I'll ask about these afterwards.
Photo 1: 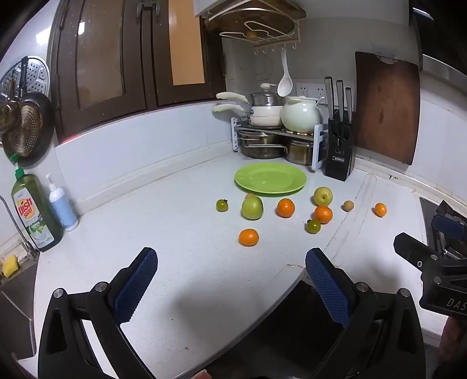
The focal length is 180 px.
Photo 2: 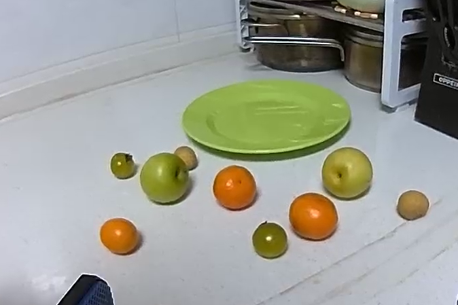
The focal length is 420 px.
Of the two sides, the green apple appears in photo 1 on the right.
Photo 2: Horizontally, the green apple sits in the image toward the right.
